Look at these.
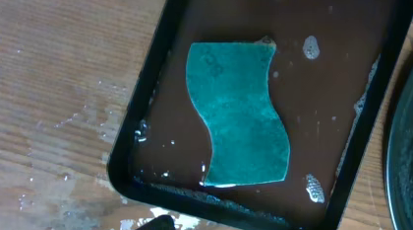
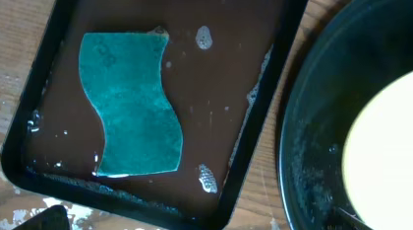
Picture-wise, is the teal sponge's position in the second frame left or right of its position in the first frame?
Left
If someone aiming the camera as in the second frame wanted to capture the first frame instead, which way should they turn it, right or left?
Left
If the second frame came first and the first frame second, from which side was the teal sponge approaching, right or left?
Left
